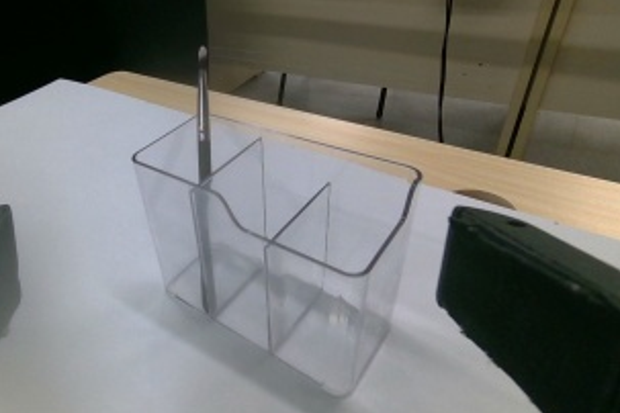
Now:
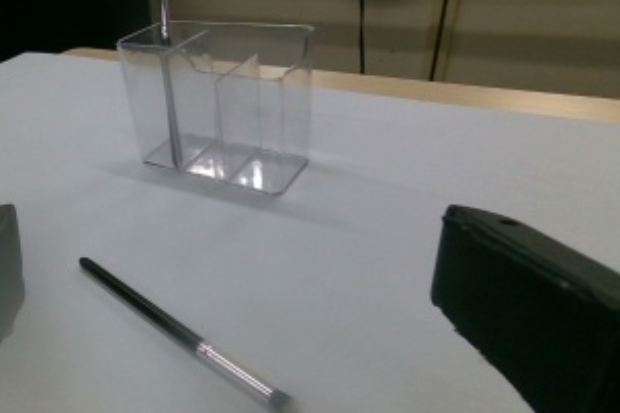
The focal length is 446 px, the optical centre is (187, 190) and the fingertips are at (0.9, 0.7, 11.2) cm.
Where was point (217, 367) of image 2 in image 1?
out of view
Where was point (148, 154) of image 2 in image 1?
[172, 278]
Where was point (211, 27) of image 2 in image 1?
[265, 133]
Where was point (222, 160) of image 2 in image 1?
[267, 310]
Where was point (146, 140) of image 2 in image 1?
[168, 260]
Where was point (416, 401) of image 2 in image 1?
out of view
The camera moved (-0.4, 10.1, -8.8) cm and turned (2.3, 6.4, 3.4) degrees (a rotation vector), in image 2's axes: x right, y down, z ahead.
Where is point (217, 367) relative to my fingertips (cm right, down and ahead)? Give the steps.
Same point in image 1: out of view, so can't triangulate
Depth by eye ≈ 20.4 cm
Right of the camera = (x − centre x) × depth ÷ focal length = (217 − 187) × 20.4 ÷ 446 = 1.4 cm
Down from the camera = (y − centre y) × depth ÷ focal length = (367 − 190) × 20.4 ÷ 446 = 8.1 cm
Offset = (right, down, depth) − fingertips = (1.4, 8.1, 20.4) − (0.9, 0.7, 11.2) = (0.5, 7.4, 9.2) cm
Between the fingers? no
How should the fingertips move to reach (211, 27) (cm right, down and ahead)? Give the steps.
Same point in image 1: (265, 133)
Lens distortion: small
Without the rotation = (265, 133) rotated by (-2.3, -6.4, -3.4) degrees = (211, 149)
Shift in y = 149 − 27 = 122 px
Pixels from centre = 149 − 190 = -41 px
Depth = (focal length × move down − pixels from centre × move ahead) ÷ shift = (446 × 10.1 − (-41) × (-8.8)) ÷ 122 = (4504.6 − 360.8) ÷ 122 = 4143.8 ÷ 122 = 34.0 cm
Right of the camera = (x − centre x) × depth ÷ focal length = (211 − 187) × 34.0 ÷ 446 = 1.8 cm
Down from the camera = (y − centre y) × depth ÷ focal length = (27 − 190) × 34.0 ÷ 446 = -12.4 cm
Offset = (right, down, depth) − fingertips = (1.8, -12.4, 34.0) − (0.9, 0.7, 11.2) = (0.9, -13.1, 22.8) cm
Between the fingers? no
